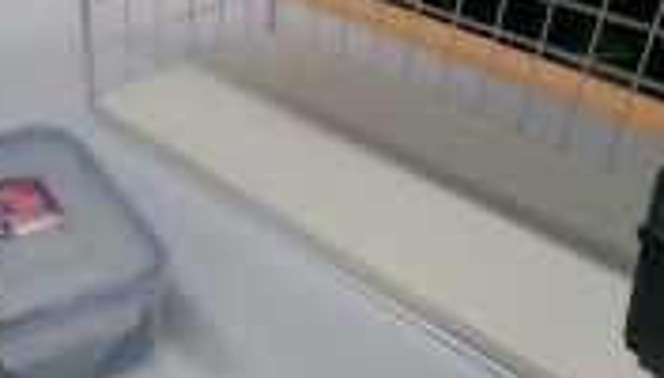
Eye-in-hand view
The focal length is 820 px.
(1) Which is farther away in this picture, the spot at (567, 171) or the spot at (122, 228)?
Solution: The spot at (567, 171)
(2) Depth estimate for the box at (47, 262), please.
Solution: 28.1 cm
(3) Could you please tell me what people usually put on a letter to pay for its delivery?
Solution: A postage stamp
(4) The spot at (16, 190) to the spot at (269, 51), how far?
Solution: 25.5 cm
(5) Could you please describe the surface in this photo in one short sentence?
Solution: It is a plain, pale surface that looks white or light grey.
(6) Give me the direct distance from the box at (47, 262) to the spot at (567, 171).
Solution: 27.8 cm
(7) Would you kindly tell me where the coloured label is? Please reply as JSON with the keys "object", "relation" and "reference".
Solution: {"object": "coloured label", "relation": "on", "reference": "lid of the clear plastic container"}
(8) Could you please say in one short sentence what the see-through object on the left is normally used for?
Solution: It is normally used for storing food and keeping it fresh.
